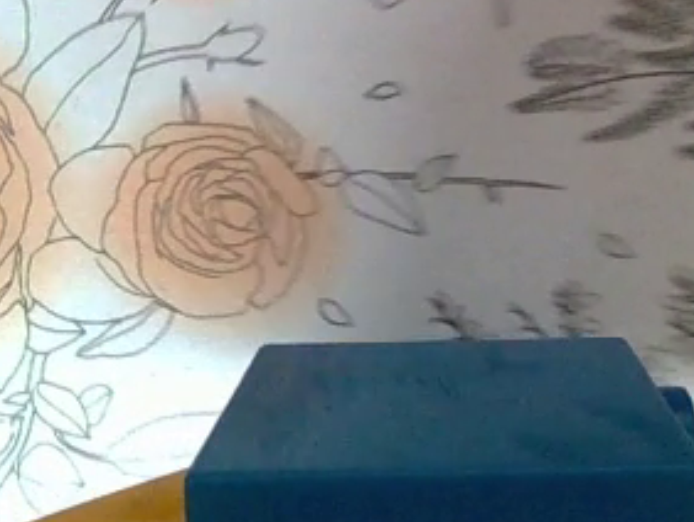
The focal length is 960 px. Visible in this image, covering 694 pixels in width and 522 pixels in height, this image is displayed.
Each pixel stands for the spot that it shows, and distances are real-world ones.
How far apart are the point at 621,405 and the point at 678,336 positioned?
4.7 cm

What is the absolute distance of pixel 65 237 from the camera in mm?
133

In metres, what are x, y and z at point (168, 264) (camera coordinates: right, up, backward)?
(-0.023, 0.000, -0.132)

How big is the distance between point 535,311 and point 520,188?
0.054ft

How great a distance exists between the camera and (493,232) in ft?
0.411

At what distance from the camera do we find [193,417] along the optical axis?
0.135 m

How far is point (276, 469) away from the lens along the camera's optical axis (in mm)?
74

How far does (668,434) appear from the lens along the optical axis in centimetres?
7.6

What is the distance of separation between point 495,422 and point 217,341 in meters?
0.060

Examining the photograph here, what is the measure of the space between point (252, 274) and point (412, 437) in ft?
0.186

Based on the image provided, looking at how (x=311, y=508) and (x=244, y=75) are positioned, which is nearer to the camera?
(x=311, y=508)

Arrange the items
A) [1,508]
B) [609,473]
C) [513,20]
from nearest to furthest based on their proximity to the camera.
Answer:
[609,473] < [513,20] < [1,508]

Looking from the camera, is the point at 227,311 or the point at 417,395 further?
the point at 227,311

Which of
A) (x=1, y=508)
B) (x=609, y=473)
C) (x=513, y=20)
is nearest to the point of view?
(x=609, y=473)

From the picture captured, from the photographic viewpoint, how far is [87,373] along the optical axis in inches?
5.35

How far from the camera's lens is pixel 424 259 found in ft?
0.417

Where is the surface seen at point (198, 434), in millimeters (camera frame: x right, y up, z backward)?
(-20, -23, -135)

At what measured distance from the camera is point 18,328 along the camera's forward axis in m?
0.136

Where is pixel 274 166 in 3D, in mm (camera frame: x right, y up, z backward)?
(-9, 13, -127)

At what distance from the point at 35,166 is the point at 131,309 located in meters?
0.023

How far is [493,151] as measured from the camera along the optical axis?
0.123 meters

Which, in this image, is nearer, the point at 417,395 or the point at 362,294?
the point at 417,395
